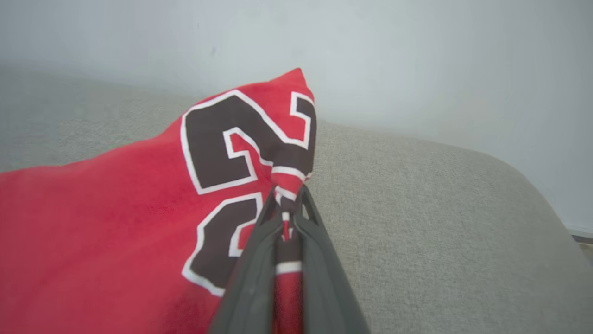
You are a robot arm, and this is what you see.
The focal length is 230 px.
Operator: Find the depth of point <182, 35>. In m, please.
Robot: 0.349 metres
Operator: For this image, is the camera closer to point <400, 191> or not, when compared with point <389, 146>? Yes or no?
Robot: yes
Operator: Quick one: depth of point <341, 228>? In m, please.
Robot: 0.178 metres
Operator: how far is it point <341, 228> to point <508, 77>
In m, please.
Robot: 0.391 metres
